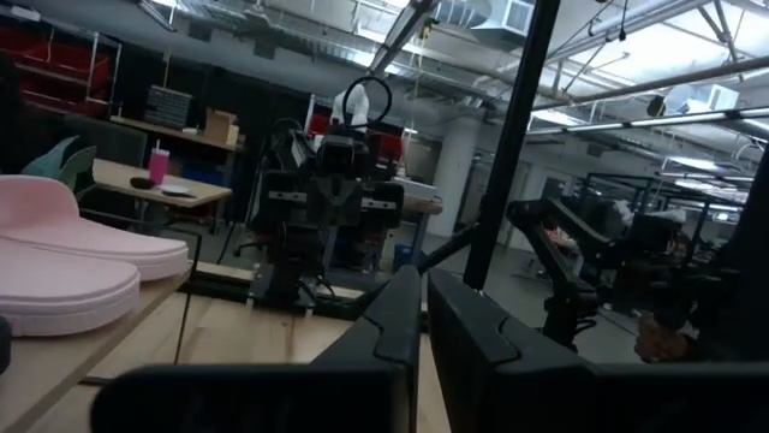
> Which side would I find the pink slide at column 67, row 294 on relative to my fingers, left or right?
To center on the pink slide at column 67, row 294, the arm must translate left.
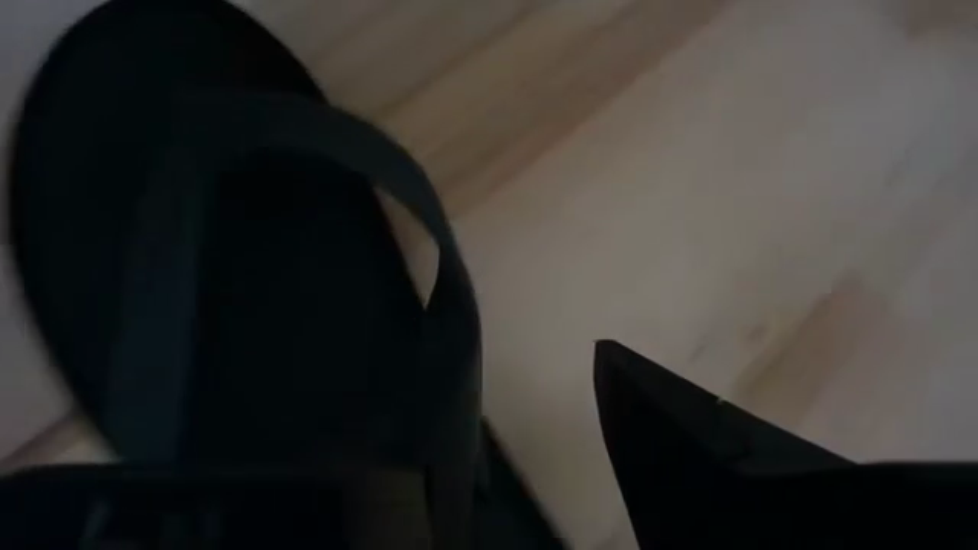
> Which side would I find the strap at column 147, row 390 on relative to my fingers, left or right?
To center on the strap at column 147, row 390, the arm must translate left.
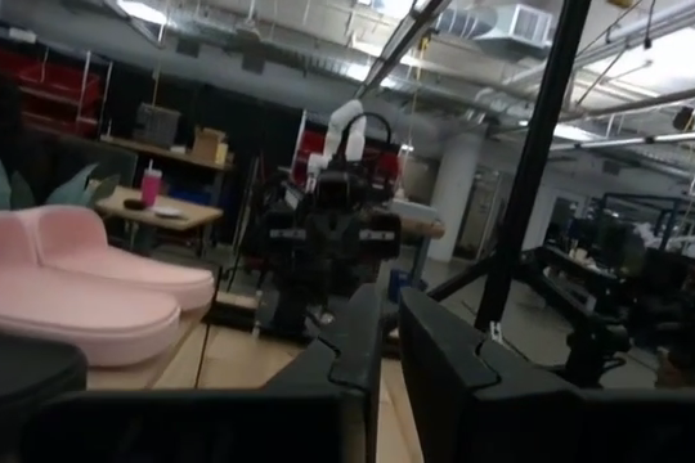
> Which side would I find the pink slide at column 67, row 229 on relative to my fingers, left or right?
To center on the pink slide at column 67, row 229, the arm must translate left.
